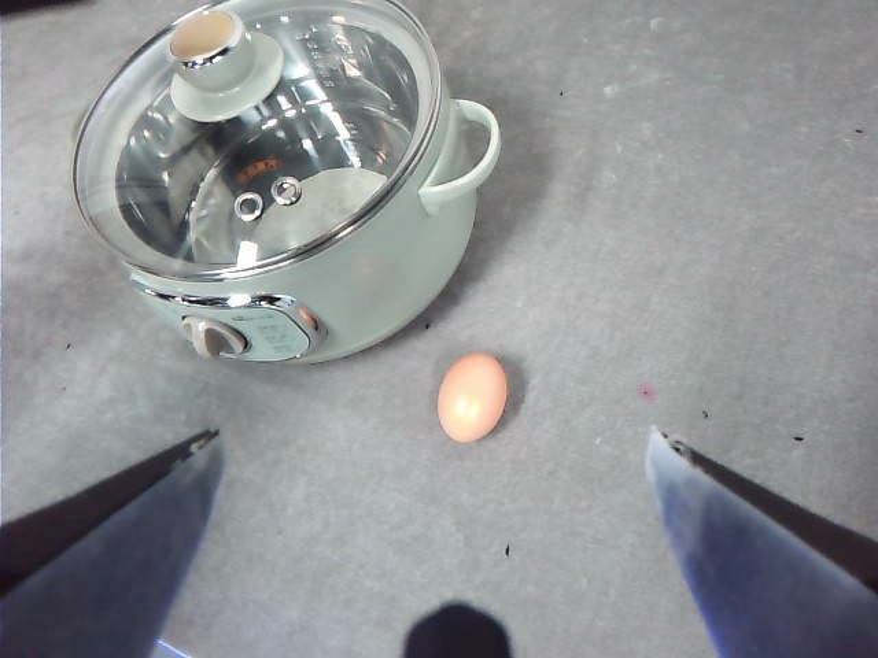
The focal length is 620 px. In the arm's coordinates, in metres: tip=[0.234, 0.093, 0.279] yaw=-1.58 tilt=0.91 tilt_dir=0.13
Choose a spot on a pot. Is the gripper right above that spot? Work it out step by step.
Pot: pixel (276, 174)
Spot straight below the gripper: (524, 597)
Offset right in the image ≈ -0.173 m
Offset up in the image ≈ 0.297 m
Image right, in the arm's axes = (cos(yaw), sin(yaw)) = (cos(-1.58), sin(-1.58)) = (-0.009, -1.000)
Image up, in the arm's axes = (-sin(yaw), cos(yaw)) = (1.000, -0.009)
Move = offset right × image right + offset up × image up = -0.173 × (-0.009, -1.000) + 0.297 × (1.000, -0.009) = (0.299, 0.170) m
Goal = tip + move = (0.234, 0.093) + (0.299, 0.170) = (0.533, 0.263) m
Distance to move = √(0.299² + 0.170²) = 0.344 m
Lined up (within 0.02 m)? 0.344 ≥ 0.02, so no
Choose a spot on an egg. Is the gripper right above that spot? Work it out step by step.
Egg: pixel (473, 390)
Spot straight below the gripper: (524, 597)
Offset right in the image ≈ -0.023 m
Offset up in the image ≈ 0.114 m
Image right, in the arm's axes = (cos(yaw), sin(yaw)) = (cos(-1.58), sin(-1.58)) = (-0.009, -1.000)
Image up, in the arm's axes = (-sin(yaw), cos(yaw)) = (1.000, -0.009)
Move = offset right × image right + offset up × image up = -0.023 × (-0.009, -1.000) + 0.114 × (1.000, -0.009) = (0.114, 0.022) m
Goal = tip + move = (0.234, 0.093) + (0.114, 0.022) = (0.348, 0.115) m
Distance to move = √(0.114² + 0.022²) = 0.116 m
Lined up (within 0.02 m)? 0.116 ≥ 0.02, so no
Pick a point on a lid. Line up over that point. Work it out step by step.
Lid: pixel (257, 130)
Spot straight below the gripper: (524, 597)
Offset right in the image ≈ -0.176 m
Offset up in the image ≈ 0.310 m
Image right, in the arm's axes = (cos(yaw), sin(yaw)) = (cos(-1.58), sin(-1.58)) = (-0.009, -1.000)
Image up, in the arm's axes = (-sin(yaw), cos(yaw)) = (1.000, -0.009)
Move = offset right × image right + offset up × image up = -0.176 × (-0.009, -1.000) + 0.310 × (1.000, -0.009) = (0.312, 0.173) m
Goal = tip + move = (0.234, 0.093) + (0.312, 0.173) = (0.546, 0.266) m
Distance to move = √(0.312² + 0.173²) = 0.357 m
Lined up to begin with (within 0.02 m)? 0.357 ≥ 0.02, so no
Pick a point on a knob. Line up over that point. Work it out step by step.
Knob: pixel (214, 339)
Spot straight below the gripper: (524, 597)
Offset right in the image ≈ -0.174 m
Offset up in the image ≈ 0.135 m
Image right, in the arm's axes = (cos(yaw), sin(yaw)) = (cos(-1.58), sin(-1.58)) = (-0.009, -1.000)
Image up, in the arm's axes = (-sin(yaw), cos(yaw)) = (1.000, -0.009)
Move = offset right × image right + offset up × image up = -0.174 × (-0.009, -1.000) + 0.135 × (1.000, -0.009) = (0.137, 0.173) m
Goal = tip + move = (0.234, 0.093) + (0.137, 0.173) = (0.371, 0.266) m
Distance to move = √(0.137² + 0.173²) = 0.221 m
Lined up to begin with (within 0.02 m)? 0.221 ≥ 0.02, so no
